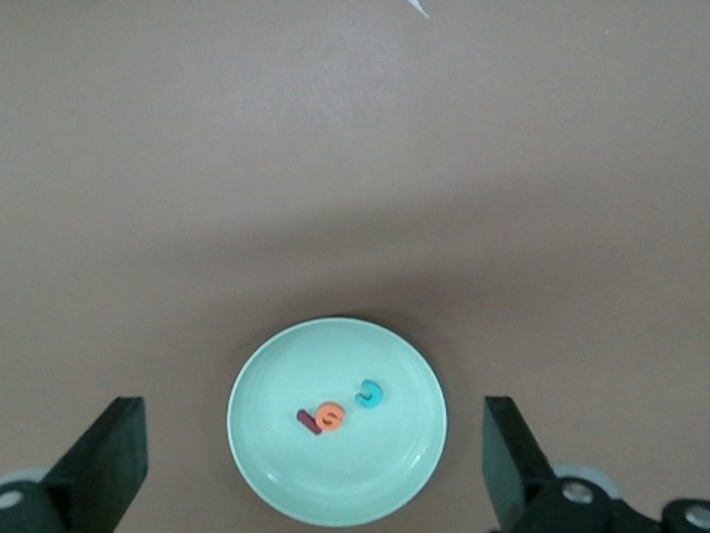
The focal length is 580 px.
Q: narrower than 8 cm, the plate @ (349,475)?
A: no
Q: What depth would a depth sensor at the camera report for the plate @ (349,475)? Give it in centimeters.
A: 54.1 cm
